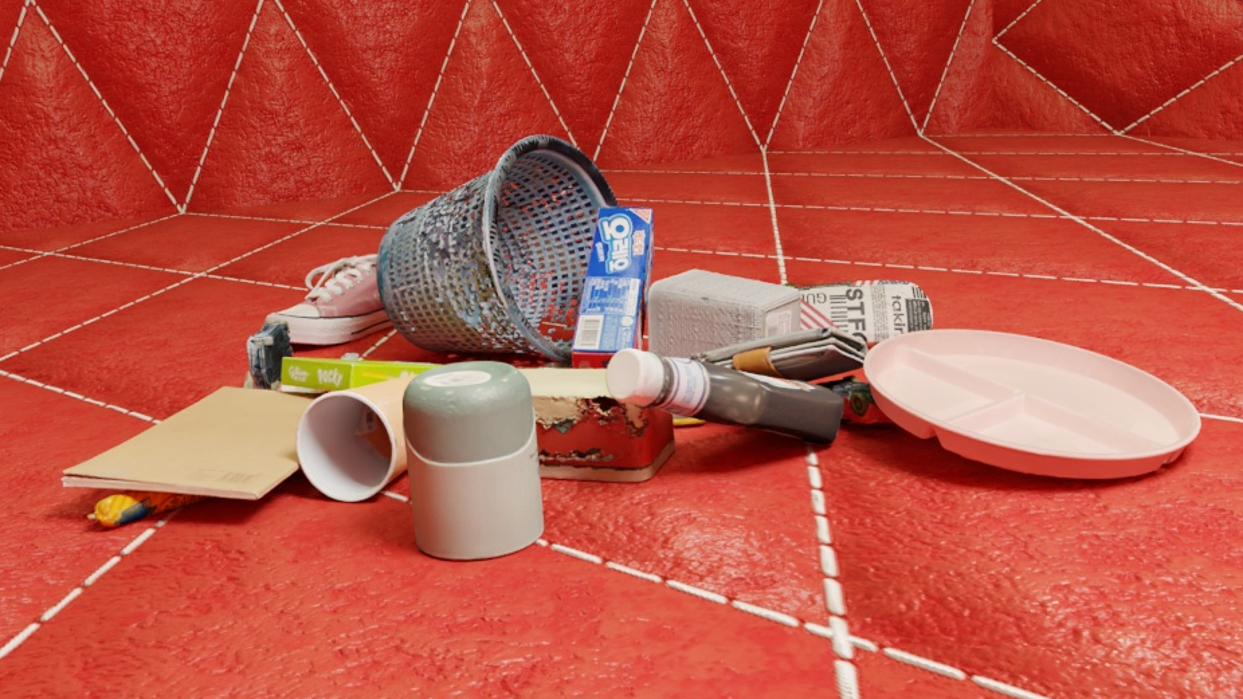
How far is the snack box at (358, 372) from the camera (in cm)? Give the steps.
Endpoints: (281, 362), (431, 368)
True size ≈ 13.0 cm
Apparent size = sqrt((431 - 281)^2 + (368 - 362)^2) = 150 px
Focal length ≈ 1230 px
Distance = focal length * true size / apparent size = 1230 * 13.0 / 150 = 106.6 cm
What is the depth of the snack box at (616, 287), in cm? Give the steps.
Endpoints: (625, 207), (603, 366)
True size ≈ 14.8 cm
Apparent size = sqrt((625 - 603)^2 + (366 - 207)^2) = 161 px
Distance = focal length * true size / apparent size = 1230 * 14.8 / 161 = 113.1 cm
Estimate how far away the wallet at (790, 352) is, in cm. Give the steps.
Endpoints: (695, 358), (863, 339)
True size ≈ 13.4 cm
Apparent size = sqrt((863 - 695)^2 + (358 - 339)^2) = 169 px
Distance = focal length * true size / apparent size = 1230 * 13.4 / 169 = 97.5 cm
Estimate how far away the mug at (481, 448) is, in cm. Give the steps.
Endpoints: (462, 361), (480, 560)
True size ≈ 12.7 cm
Apparent size = sqrt((480 - 462)^2 + (560 - 361)^2) = 200 px
Distance = focal length * true size / apparent size = 1230 * 12.7 / 200 = 78.1 cm
